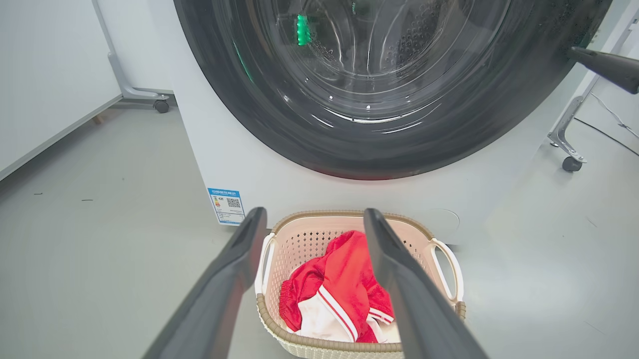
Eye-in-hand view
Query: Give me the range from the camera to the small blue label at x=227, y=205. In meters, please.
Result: Roughly 0.531 meters.
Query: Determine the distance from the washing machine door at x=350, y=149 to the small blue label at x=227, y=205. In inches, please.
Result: Roughly 11.8 inches.
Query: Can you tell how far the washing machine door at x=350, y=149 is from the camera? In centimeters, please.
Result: Roughly 39.6 centimeters.
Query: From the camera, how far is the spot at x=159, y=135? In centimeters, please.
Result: Roughly 80.3 centimeters.
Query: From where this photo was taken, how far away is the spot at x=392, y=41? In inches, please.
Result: Roughly 13.7 inches.
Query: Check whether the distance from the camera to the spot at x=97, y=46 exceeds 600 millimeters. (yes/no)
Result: Yes.
